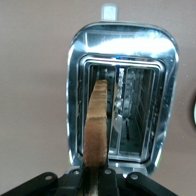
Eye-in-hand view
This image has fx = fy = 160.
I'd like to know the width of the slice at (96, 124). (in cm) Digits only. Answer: 1.8
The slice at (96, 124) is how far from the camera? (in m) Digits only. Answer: 0.124
